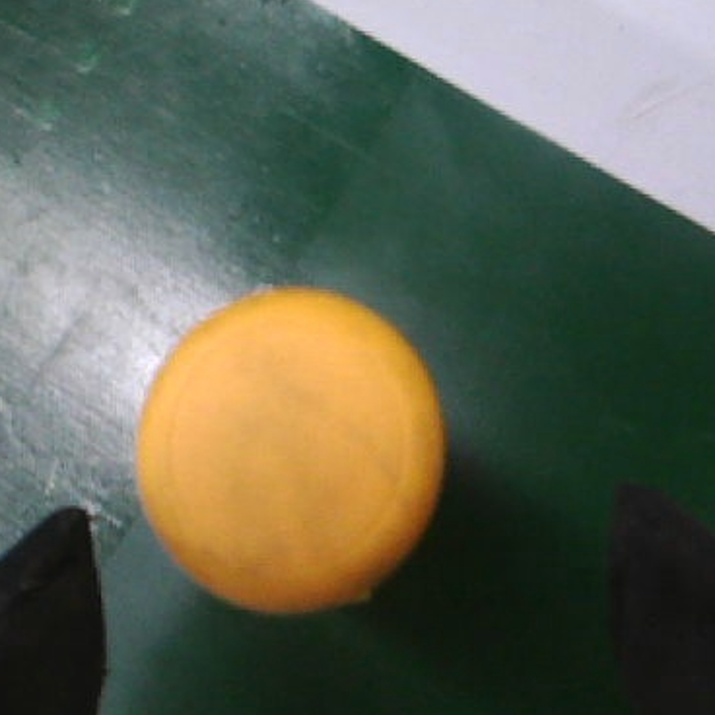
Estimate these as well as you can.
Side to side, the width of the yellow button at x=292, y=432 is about 3.8 cm.
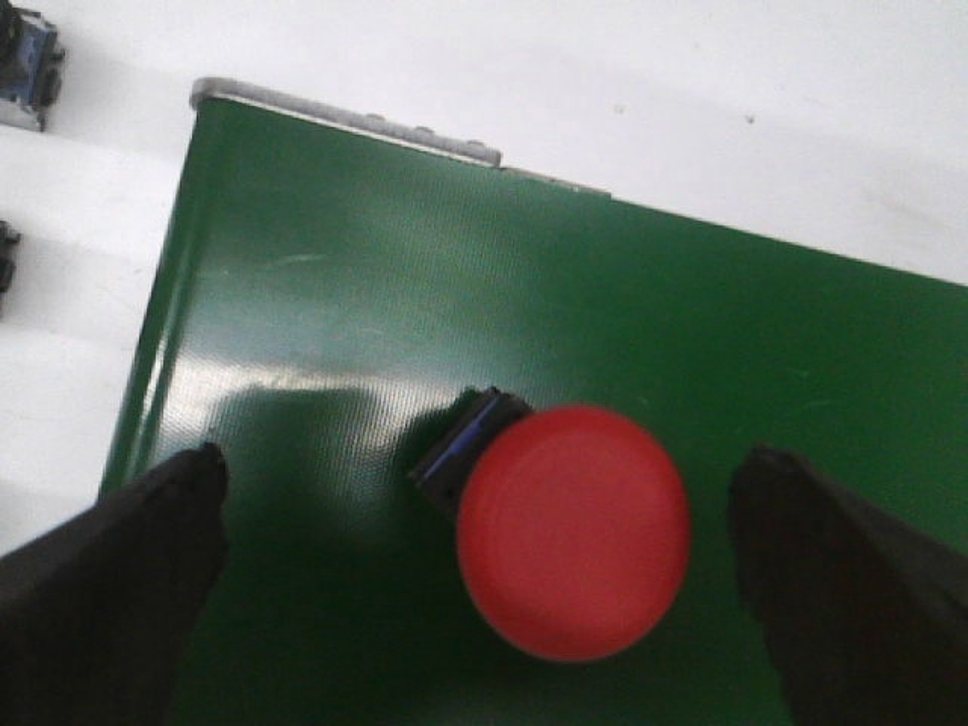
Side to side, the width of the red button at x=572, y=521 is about 3.9 cm.
